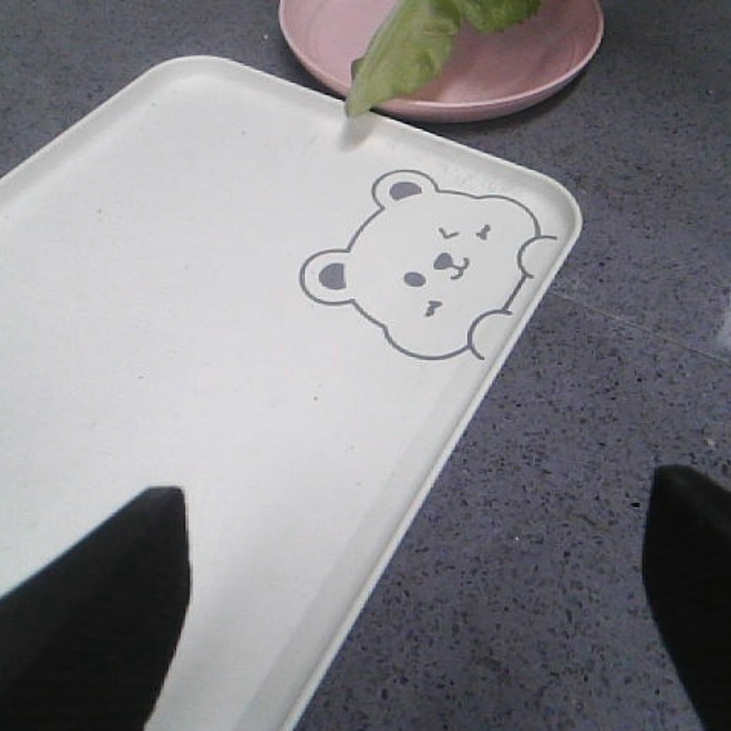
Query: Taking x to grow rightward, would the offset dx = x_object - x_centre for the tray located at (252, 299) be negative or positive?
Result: Negative.
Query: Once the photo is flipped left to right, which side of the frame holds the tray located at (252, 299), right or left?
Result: Right.
